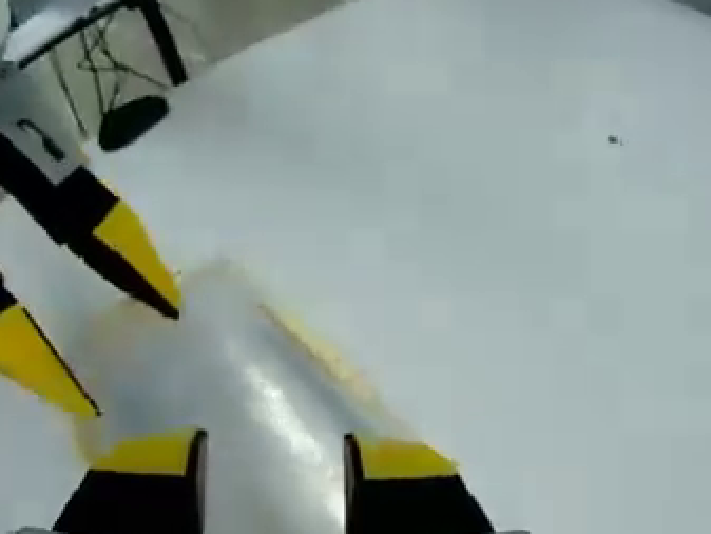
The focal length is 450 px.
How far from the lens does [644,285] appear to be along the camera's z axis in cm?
25.0

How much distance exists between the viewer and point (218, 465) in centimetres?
21.7

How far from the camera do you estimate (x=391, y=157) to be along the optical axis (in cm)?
36.4

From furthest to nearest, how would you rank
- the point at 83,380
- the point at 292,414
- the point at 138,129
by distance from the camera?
the point at 138,129 > the point at 83,380 > the point at 292,414

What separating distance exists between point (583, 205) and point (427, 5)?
0.473 meters

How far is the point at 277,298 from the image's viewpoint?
0.286 m

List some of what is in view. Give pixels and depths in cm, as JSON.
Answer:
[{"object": "container", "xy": [254, 395], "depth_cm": 24.3}]

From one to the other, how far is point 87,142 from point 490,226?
1.603 feet

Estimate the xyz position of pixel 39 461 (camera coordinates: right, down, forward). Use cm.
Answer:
(-19.8, 13.4, 21.8)

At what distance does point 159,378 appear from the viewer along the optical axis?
25.5cm

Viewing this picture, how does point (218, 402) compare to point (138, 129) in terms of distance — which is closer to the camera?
point (218, 402)

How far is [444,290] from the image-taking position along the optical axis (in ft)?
0.897

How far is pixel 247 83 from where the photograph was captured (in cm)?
50.2

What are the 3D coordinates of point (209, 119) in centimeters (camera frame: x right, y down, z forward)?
(-15.8, -16.5, 45.9)

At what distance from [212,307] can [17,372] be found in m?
0.181

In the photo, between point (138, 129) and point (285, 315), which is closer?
point (285, 315)

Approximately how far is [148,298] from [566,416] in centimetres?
21.1

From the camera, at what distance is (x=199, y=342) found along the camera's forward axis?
27.0 centimetres
